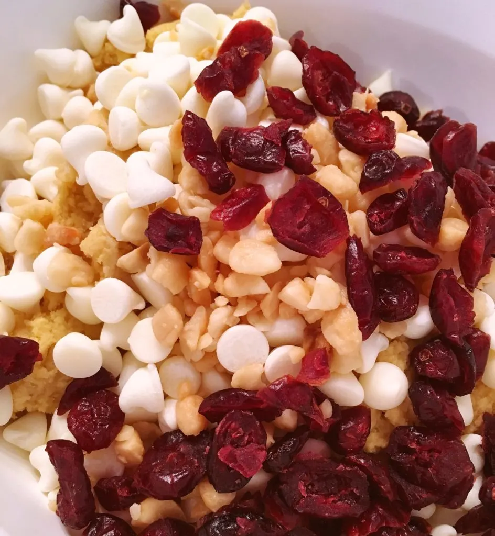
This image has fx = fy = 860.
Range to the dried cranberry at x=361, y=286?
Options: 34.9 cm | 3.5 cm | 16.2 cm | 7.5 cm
16.2 cm
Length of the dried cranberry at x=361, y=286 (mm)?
19 mm
